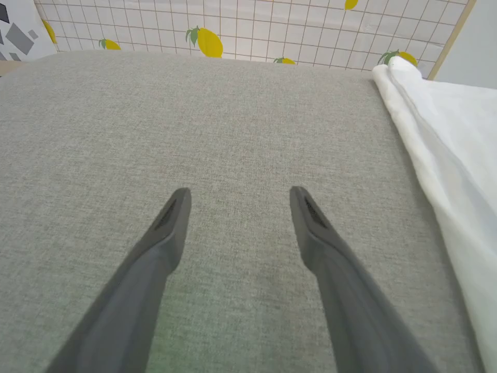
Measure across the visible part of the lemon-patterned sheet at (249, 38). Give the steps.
Real size: about 125.4 cm
Edge pixels: (51, 38), (448, 38)
Size in the image = 448 - 51 = 397 px
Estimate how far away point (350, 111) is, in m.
0.225
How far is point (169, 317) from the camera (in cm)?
11.0
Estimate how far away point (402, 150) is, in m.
0.186
